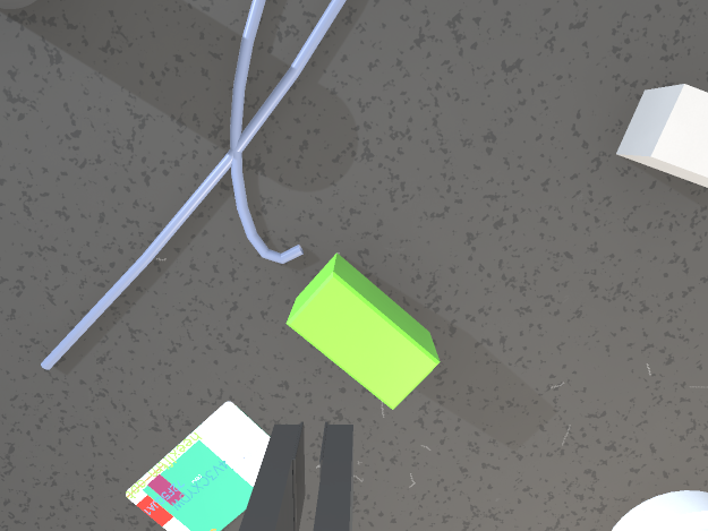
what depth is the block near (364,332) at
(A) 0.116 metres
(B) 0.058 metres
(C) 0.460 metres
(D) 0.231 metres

(D) 0.231 metres

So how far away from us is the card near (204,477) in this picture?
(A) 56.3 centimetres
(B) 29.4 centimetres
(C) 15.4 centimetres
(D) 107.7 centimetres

(B) 29.4 centimetres

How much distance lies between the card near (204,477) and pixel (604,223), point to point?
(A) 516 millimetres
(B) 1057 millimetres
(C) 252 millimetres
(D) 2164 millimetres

(C) 252 millimetres

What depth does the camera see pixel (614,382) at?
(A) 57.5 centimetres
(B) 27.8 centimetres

(B) 27.8 centimetres

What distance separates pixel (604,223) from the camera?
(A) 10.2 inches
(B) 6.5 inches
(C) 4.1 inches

(A) 10.2 inches

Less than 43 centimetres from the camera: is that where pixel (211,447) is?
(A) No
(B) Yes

(B) Yes

